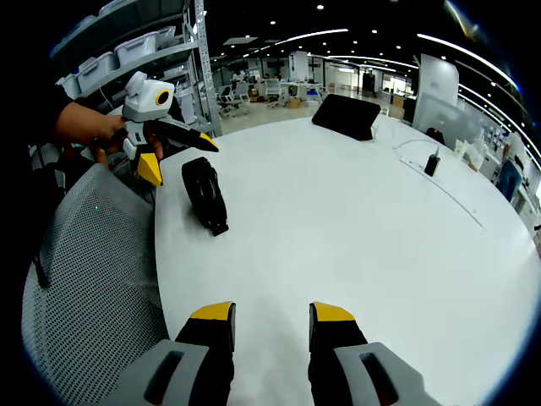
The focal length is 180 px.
quick check: point [344, 287] or point [271, 89] closer to cam?
A. point [271, 89] B. point [344, 287]
B

Do you think point [273, 221] or point [268, 106] is closer to the camera?
A. point [273, 221] B. point [268, 106]
A

What's the z-distance of point [198, 256] from the camera?
A. 0.213 m B. 0.319 m C. 0.143 m
A

Depth-wise, which is further back, point [367, 101] or point [384, 252]?
A. point [384, 252] B. point [367, 101]
B

How distant is point [198, 256] from point [273, 221]?
A. 0.072 m B. 0.045 m C. 0.114 m
C

